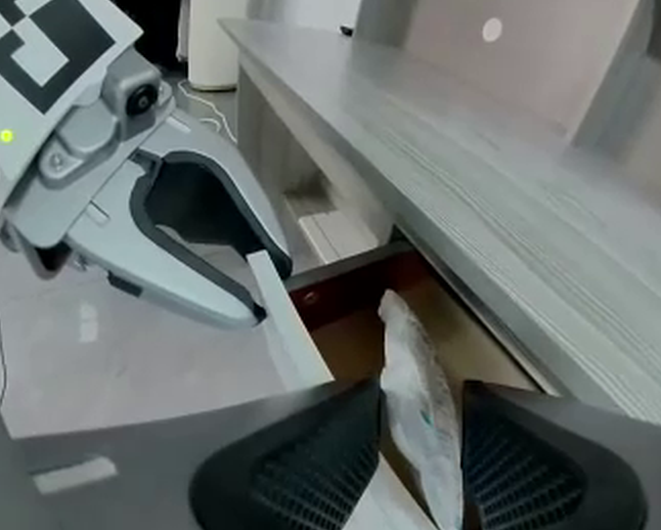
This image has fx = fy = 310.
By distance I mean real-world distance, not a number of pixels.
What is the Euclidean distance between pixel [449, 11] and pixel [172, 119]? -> About 69.6 centimetres
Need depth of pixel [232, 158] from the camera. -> About 18.7 centimetres
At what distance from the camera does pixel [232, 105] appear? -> About 137.3 centimetres
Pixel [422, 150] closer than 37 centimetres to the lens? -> Yes
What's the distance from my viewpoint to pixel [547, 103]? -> About 40.5 centimetres
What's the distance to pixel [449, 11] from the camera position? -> About 52.6 centimetres
